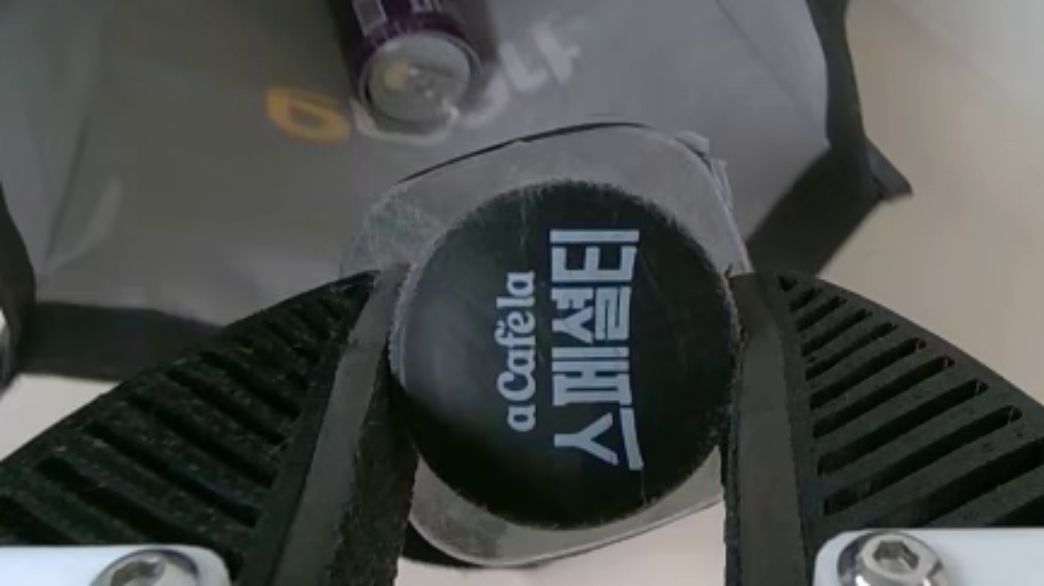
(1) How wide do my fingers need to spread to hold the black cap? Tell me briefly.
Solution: Looks like 3.5 cm.
